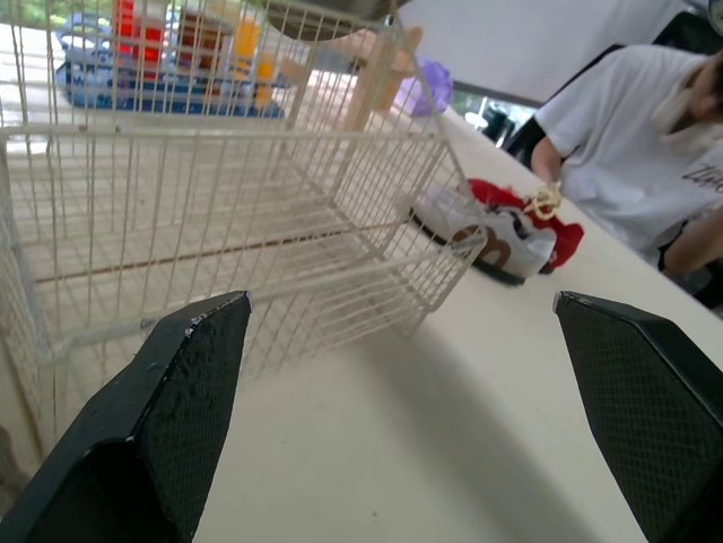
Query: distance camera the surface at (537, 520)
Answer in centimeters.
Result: 25.6 cm.
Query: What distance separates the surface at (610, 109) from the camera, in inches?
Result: 45.1 in.
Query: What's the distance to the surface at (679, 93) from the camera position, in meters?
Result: 1.010 m.
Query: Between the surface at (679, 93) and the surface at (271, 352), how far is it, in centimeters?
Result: 116.4 cm.
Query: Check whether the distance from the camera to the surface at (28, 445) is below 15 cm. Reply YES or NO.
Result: NO.
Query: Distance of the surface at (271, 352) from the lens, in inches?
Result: 10.4 in.
